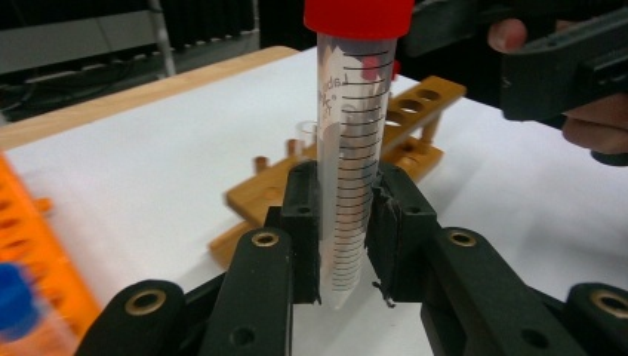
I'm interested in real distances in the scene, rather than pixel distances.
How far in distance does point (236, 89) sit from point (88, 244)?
0.910 ft

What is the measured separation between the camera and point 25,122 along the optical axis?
1.276 ft

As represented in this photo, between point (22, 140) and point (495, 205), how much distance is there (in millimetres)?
507

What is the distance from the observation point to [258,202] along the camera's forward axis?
16.3 centimetres

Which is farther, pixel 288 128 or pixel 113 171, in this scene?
pixel 288 128

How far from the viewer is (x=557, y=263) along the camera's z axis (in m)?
0.253

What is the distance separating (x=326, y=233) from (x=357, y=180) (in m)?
0.025

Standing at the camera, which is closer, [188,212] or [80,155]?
[188,212]

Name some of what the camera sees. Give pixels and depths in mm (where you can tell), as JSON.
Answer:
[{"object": "white tabletop", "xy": [150, 184], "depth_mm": 292}, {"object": "red screw cap", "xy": [359, 15]}]

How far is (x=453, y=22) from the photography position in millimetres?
173

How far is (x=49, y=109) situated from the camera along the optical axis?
152.5 cm

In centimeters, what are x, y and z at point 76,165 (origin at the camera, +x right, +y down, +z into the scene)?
(-22.7, -1.3, 30.5)

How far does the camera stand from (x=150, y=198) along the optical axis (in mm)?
279

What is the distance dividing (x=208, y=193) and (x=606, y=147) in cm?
28.6

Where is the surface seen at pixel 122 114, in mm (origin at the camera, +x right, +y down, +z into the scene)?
(-228, -76, 379)

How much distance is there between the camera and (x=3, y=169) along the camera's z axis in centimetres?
22.3

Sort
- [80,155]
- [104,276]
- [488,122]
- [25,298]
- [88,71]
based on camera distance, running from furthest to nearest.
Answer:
[88,71] → [488,122] → [80,155] → [104,276] → [25,298]

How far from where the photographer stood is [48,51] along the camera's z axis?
4.389 ft
